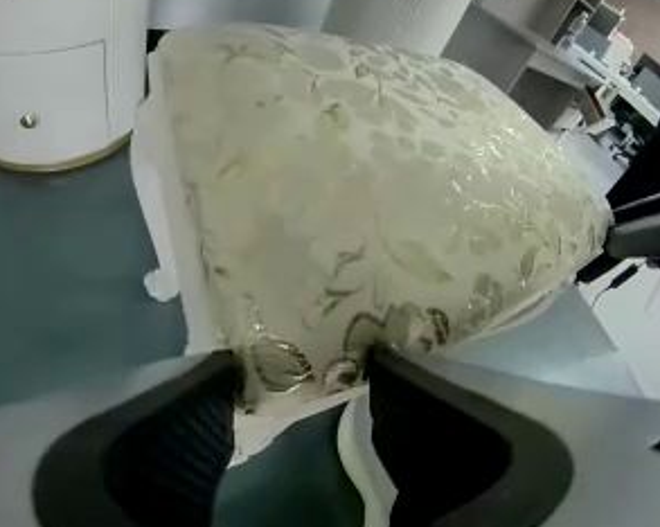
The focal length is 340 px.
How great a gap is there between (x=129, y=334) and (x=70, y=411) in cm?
42.4

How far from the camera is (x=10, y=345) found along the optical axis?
35.4 cm

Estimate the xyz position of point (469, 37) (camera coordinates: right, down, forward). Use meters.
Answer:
(0.507, -0.758, 0.971)

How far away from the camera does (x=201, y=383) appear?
0.091 metres

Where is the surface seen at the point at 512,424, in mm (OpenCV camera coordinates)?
(40, 37, 72)

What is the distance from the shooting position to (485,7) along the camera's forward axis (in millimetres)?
896

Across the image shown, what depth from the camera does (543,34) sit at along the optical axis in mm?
1190

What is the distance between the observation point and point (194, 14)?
26.12 inches

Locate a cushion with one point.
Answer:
(359, 203)

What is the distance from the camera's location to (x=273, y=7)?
0.733 metres

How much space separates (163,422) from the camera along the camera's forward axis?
0.075 m

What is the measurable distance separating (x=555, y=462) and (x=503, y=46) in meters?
1.232

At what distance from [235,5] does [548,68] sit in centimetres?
103.8

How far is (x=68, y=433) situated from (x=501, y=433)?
9.2cm

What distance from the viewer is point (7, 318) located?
1.190ft
